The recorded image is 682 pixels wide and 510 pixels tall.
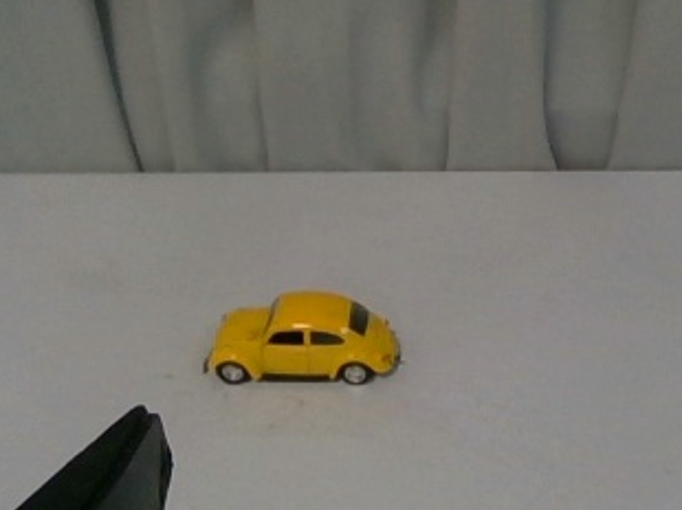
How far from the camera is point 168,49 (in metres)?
0.613

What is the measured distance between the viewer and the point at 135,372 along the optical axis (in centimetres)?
51.2

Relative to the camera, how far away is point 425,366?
50.3 centimetres

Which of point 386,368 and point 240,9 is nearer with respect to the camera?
point 386,368

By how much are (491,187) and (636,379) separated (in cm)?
24.2

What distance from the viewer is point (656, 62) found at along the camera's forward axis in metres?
0.590

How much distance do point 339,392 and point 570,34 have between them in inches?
11.90

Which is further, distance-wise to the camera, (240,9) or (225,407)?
(240,9)

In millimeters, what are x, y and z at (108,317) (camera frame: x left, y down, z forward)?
(144, 39, 561)

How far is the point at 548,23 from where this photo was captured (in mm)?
591

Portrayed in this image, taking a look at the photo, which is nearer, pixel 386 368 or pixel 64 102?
pixel 386 368

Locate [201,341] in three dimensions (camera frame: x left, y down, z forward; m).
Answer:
(0.082, 0.051, 0.533)

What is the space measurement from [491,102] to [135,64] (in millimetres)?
258

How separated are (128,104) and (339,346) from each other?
0.300m

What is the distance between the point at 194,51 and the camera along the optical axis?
2.039 feet

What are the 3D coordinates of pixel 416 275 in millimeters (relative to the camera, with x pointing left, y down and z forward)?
(-52, 14, 588)

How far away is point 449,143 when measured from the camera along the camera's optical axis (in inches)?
25.17

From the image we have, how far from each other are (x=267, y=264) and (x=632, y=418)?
0.872 feet

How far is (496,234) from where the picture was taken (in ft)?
2.074

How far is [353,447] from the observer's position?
0.455 meters

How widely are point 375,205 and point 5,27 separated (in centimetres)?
28.9
